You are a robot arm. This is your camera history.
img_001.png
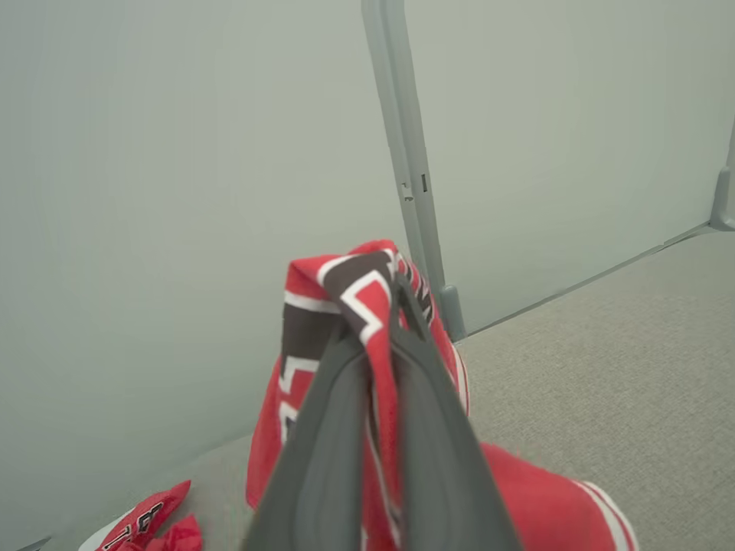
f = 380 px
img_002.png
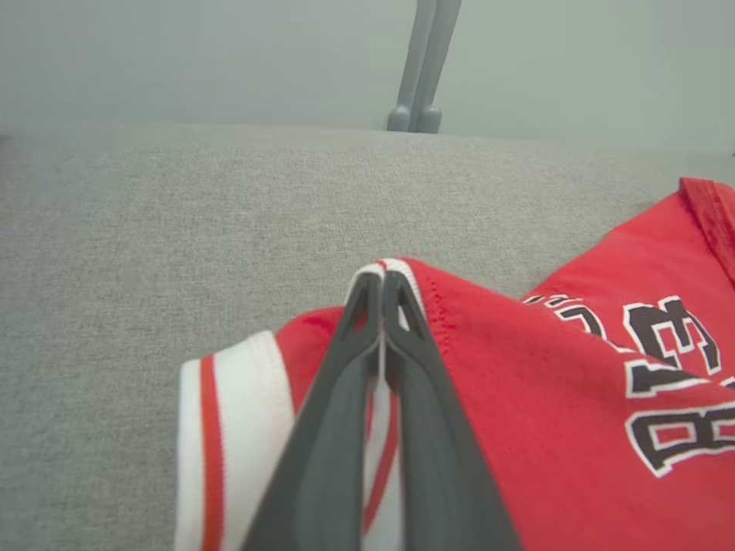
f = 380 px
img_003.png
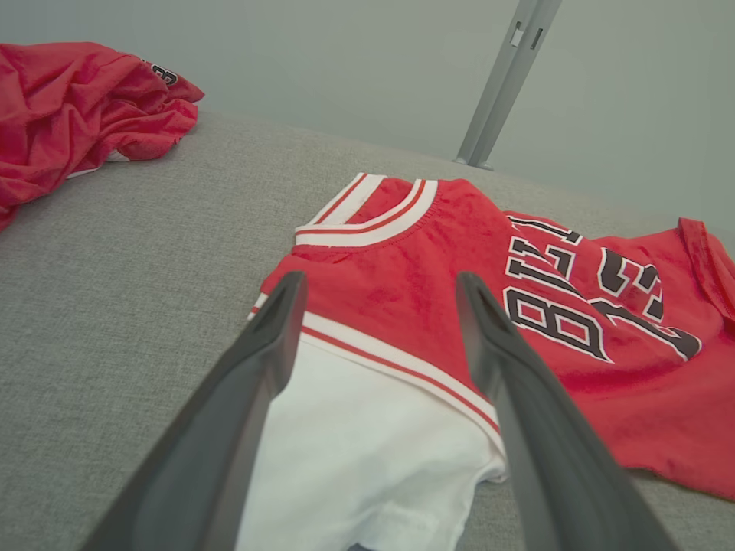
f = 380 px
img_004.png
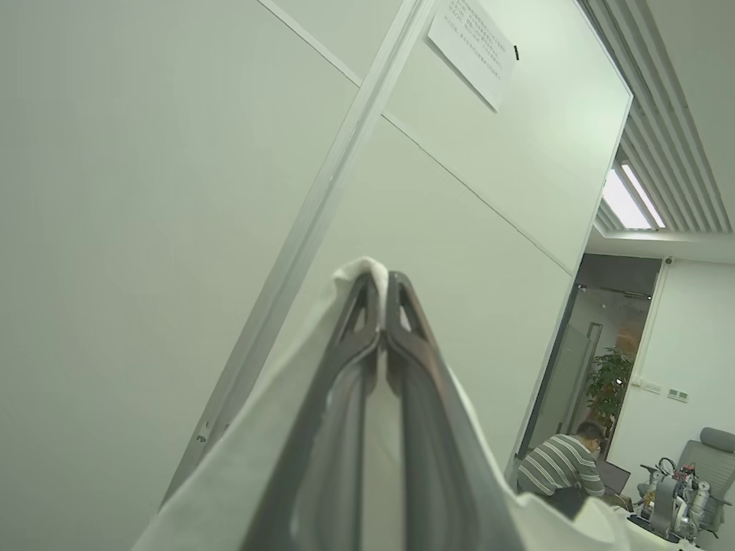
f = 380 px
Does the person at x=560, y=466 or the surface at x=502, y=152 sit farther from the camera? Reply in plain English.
The farther one is the person at x=560, y=466.
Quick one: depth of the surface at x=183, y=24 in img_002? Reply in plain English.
The depth is 456 millimeters.
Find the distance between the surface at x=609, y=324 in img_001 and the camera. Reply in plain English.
About 428 millimeters from the camera.
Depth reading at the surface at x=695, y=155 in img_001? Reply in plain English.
Looks like 874 millimeters.
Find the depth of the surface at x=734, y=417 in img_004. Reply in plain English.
2157 millimeters, roughly.
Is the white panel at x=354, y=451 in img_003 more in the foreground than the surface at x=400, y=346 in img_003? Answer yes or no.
yes
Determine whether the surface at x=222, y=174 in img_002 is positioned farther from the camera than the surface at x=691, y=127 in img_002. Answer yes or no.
no
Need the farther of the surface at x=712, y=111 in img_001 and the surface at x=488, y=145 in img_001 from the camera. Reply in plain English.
The surface at x=712, y=111 in img_001.
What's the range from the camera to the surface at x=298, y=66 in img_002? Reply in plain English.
Its depth is about 533 millimeters.
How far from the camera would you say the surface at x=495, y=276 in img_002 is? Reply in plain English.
The camera is 214 millimeters from the surface at x=495, y=276 in img_002.
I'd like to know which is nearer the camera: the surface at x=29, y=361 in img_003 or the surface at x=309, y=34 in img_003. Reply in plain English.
The surface at x=29, y=361 in img_003 is the nearer one.
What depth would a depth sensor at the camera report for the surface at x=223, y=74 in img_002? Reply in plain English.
The depth is 518 millimeters.
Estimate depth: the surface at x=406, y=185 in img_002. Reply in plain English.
About 261 millimeters from the camera.
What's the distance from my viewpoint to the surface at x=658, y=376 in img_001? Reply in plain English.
It's about 355 millimeters away.
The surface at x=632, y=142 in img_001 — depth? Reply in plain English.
Roughly 763 millimeters from the viewpoint.
